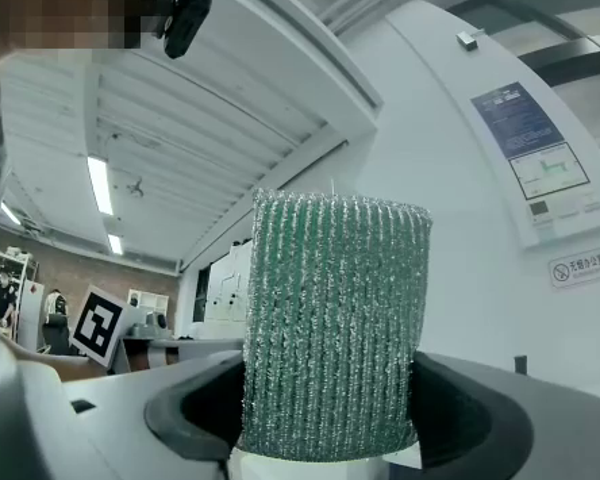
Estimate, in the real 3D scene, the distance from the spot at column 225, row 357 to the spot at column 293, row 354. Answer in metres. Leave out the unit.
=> 0.035
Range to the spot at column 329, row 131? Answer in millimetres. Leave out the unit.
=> 1588
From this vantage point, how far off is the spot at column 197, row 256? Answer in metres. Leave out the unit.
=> 3.722
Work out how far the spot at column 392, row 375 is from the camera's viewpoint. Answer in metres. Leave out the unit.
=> 0.087
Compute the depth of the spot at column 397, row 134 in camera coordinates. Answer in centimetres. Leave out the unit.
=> 114.3
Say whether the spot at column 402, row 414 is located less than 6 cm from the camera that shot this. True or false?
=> false
